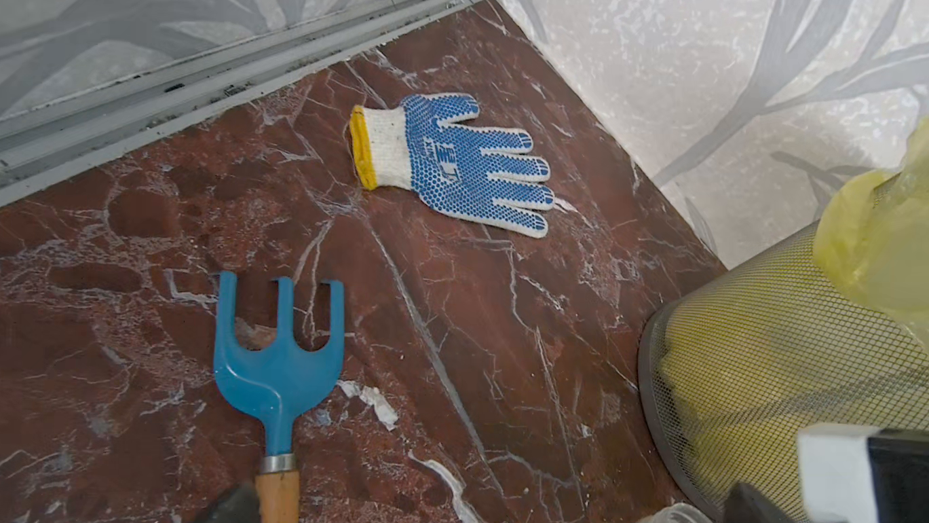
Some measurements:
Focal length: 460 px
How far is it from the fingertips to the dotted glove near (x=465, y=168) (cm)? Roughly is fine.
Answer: Close to 37 cm.
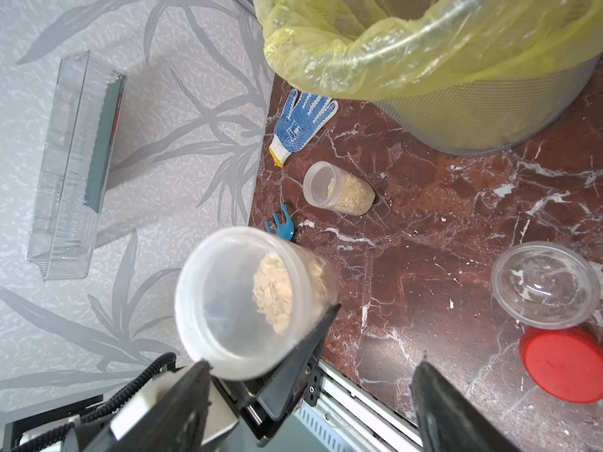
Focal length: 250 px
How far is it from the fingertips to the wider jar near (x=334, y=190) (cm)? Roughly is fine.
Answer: Close to 29 cm.
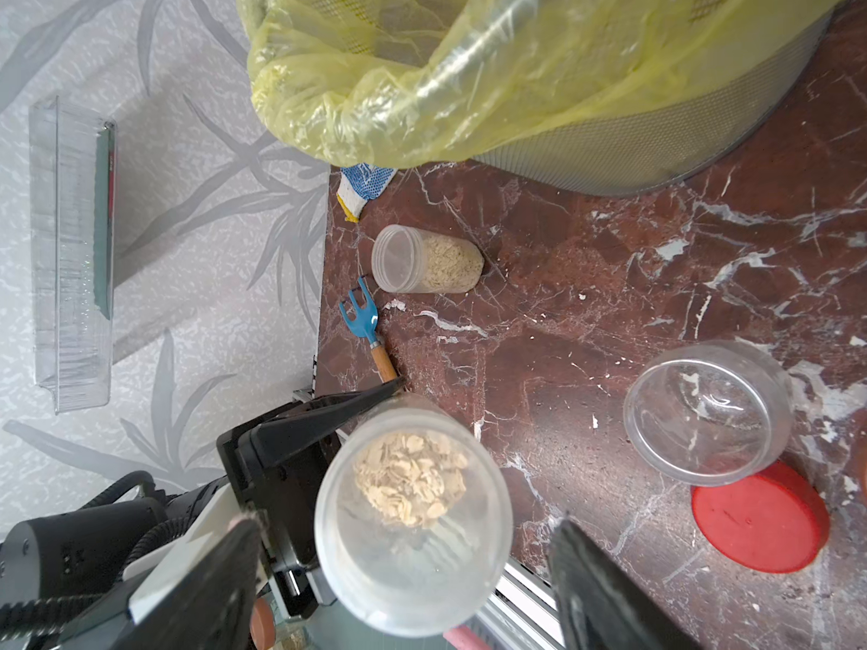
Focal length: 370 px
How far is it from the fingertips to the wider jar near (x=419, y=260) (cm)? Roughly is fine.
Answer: Close to 29 cm.
